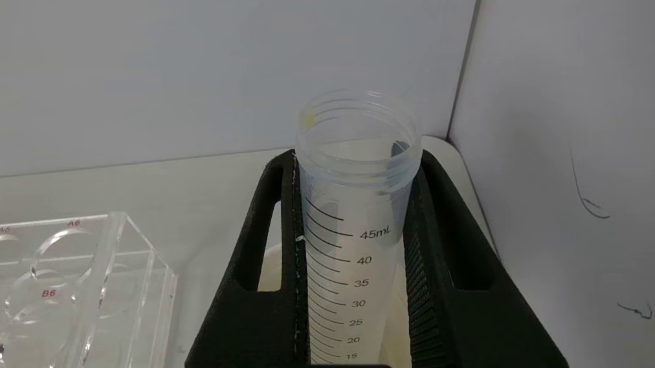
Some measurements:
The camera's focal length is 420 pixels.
Q: How much further away from here is point column 542, row 277 than the empty graduated test tube at pixel column 351, row 233? Measure in millimetres. Tell me briefly.
A: About 89 millimeters.
Q: Could you estimate how far point column 345, row 232 is from the camera? Measure in millimetres. Tell me briefly.
A: Close to 114 millimeters.
Q: Length of the straight line joining point column 345, row 232 and the empty graduated test tube at pixel column 351, row 233? Measure in millimetres. Tell me briefly.
A: Close to 2 millimeters.
Q: What is the Euclidean distance between point column 514, row 13 and point column 542, row 277? Measure in millimetres. Tell me briefly.
A: My estimate is 125 millimeters.
Q: Looking at this photo, is point column 79, row 100 farther from the camera than point column 263, row 302?
A: Yes
Q: How far off is point column 79, row 100 from point column 85, row 176? Measure in millimetres. Tell me briefly.
A: Around 75 millimeters.
Q: What's the camera's distance to point column 240, row 42? Measure in millimetres. Tell me briefly.
A: That's 245 millimeters.
